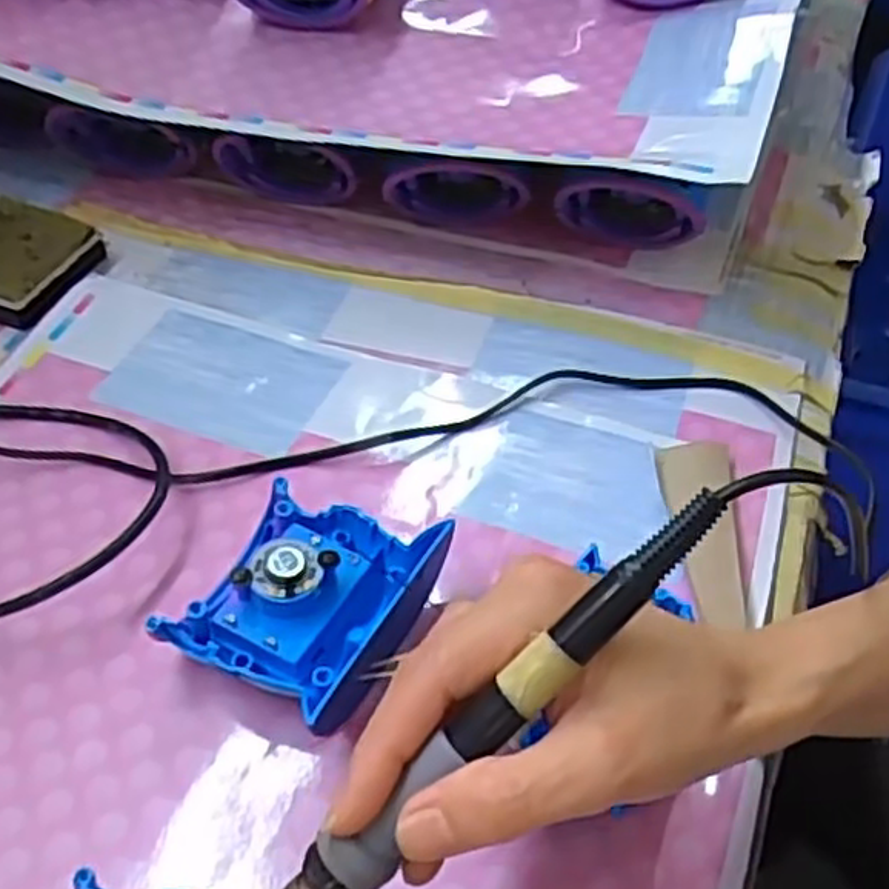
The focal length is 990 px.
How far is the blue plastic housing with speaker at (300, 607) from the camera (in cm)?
38.6
